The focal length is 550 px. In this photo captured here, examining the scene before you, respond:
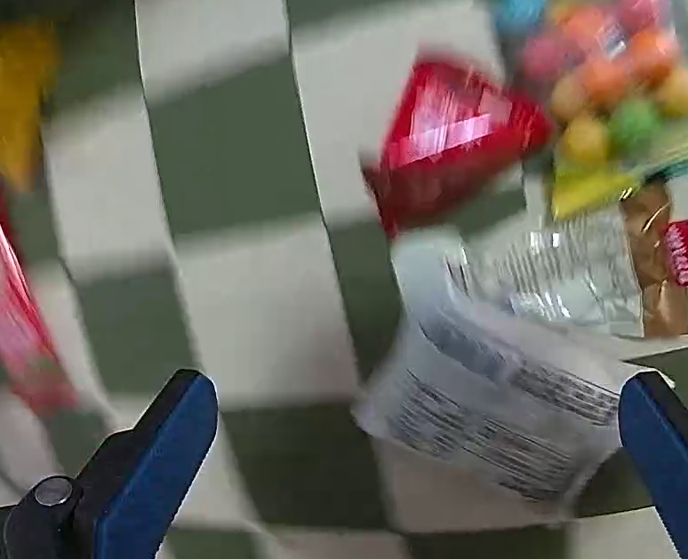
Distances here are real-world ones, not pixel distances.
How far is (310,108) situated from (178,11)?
85 millimetres

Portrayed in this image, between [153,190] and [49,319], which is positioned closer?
[153,190]

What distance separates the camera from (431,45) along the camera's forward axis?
19.1cm

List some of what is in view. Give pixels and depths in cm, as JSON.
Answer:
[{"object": "white plastic pouch", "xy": [492, 405], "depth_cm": 20.8}]

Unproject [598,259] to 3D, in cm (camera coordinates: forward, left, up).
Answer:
(18.7, -9.3, 0.6)

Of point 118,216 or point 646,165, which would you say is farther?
point 118,216

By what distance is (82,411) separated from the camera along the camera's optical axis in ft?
0.963

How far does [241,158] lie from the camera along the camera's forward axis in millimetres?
226

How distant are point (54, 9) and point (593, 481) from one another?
14.08 inches

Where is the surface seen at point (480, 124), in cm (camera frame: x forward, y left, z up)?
(17.9, -4.6, 5.3)

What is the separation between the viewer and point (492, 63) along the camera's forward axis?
185 millimetres

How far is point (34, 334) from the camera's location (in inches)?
11.64

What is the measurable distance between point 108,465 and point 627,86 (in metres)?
0.184

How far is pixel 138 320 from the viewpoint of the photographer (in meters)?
0.262

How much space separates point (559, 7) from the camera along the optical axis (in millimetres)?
169

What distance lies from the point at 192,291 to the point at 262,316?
0.123 ft

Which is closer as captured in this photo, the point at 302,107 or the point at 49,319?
the point at 302,107

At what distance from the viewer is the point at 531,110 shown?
177 millimetres
